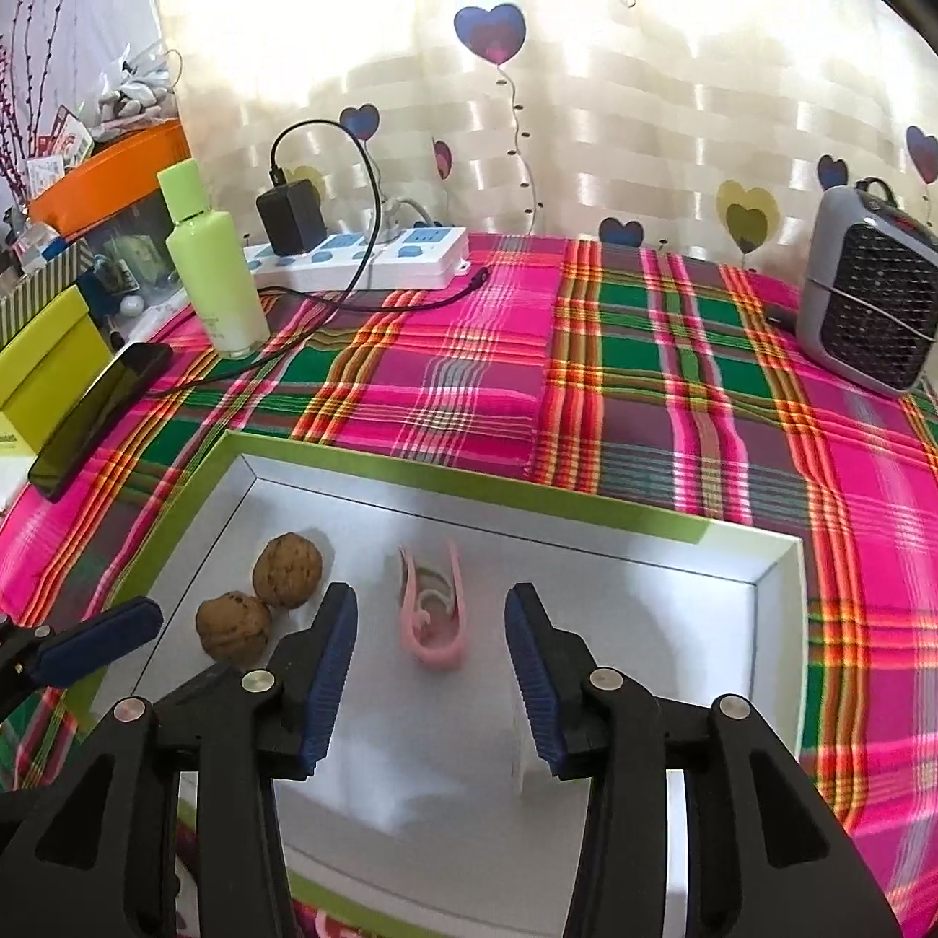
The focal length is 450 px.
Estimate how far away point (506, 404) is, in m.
0.220
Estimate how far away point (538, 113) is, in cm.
28.1
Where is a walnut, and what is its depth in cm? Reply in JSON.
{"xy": [287, 571], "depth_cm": 15.6}
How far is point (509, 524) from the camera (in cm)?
16.5
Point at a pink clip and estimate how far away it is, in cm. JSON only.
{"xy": [436, 636], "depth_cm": 13.8}
